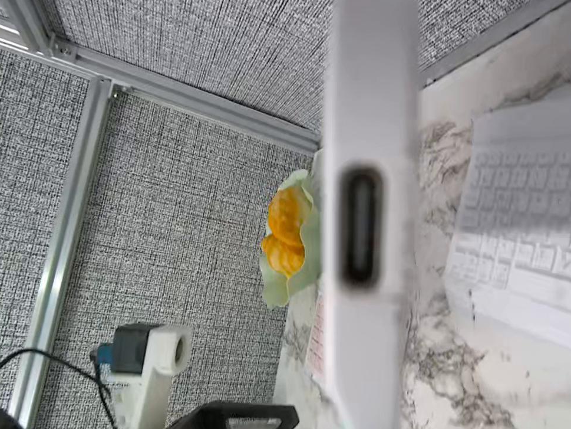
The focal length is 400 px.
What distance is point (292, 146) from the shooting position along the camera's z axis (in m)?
0.884

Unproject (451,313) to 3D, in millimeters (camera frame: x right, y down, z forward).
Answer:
(159, 88, 351)

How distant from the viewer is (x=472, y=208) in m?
0.349

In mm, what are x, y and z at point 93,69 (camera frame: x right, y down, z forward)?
(-311, -225, 763)

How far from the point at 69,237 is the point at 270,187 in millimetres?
362

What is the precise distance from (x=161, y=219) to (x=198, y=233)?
2.76 inches

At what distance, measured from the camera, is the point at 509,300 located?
0.917ft

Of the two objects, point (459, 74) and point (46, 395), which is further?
point (46, 395)

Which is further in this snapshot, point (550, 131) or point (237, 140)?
point (237, 140)

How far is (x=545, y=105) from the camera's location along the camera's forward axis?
291 millimetres

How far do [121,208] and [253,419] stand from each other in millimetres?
552

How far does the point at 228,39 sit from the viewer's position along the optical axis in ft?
2.037

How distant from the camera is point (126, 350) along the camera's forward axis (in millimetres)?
316

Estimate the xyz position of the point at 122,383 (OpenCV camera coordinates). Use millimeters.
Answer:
(-115, 116, 314)

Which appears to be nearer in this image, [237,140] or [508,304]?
[508,304]

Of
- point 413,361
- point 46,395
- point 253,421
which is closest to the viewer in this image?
point 253,421

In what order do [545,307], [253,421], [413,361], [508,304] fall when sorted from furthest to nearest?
[413,361] > [253,421] > [508,304] > [545,307]

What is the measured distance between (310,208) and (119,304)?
402 millimetres

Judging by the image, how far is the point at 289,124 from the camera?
870mm

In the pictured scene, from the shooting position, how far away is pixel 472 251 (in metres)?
0.336

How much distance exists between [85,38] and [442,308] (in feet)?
2.226

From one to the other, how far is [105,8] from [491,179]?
566 mm

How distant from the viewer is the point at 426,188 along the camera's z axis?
0.433 meters
